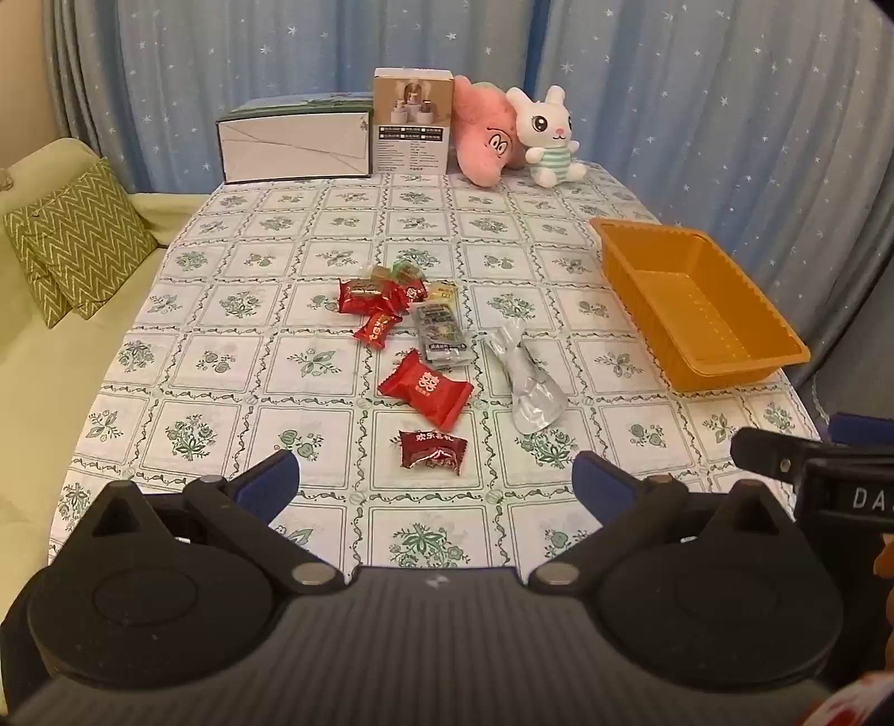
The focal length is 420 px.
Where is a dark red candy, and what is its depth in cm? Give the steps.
Pixel: (431, 450)
Opposite edges: (401, 447), (464, 454)
Span in pixels = √((464 − 401)² + (454 − 447)²) = 63 px
Physical span ≈ 5.0 cm
Depth = focal length × physical span / span in pixels = 420 × 5.0 / 63 = 33.3 cm
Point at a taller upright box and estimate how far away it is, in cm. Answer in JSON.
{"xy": [413, 123], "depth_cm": 63.8}
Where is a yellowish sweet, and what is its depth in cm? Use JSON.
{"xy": [441, 291], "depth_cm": 45.2}
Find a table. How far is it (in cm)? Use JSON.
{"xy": [234, 358], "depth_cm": 37.7}
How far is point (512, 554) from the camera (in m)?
0.269
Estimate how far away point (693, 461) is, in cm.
32.6
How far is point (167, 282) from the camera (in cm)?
44.8
